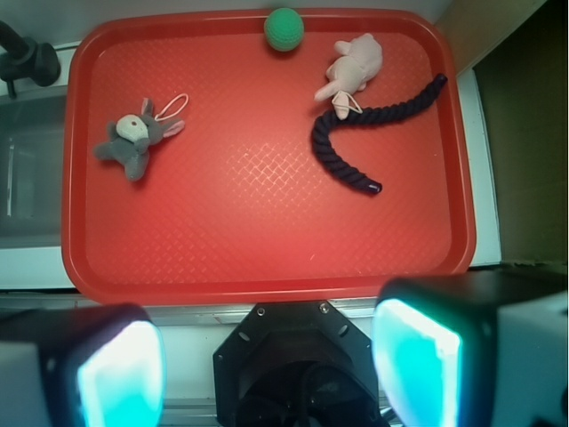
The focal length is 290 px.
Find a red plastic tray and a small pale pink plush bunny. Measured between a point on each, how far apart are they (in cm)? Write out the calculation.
Red plastic tray: at (267, 266), depth ≈ 29.2 cm
Small pale pink plush bunny: at (354, 67), depth ≈ 27.8 cm
Offset in the image plane ≈ 21.1 cm
Depth offset = 29.2 − 27.8 = 1.4 cm
Straight-line distance = √(offset in the image plane² + depth offset²) = √(21.1² + 1.4²) = 21.1 cm
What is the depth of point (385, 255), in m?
0.295
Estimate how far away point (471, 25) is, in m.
0.259
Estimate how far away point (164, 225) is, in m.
0.293
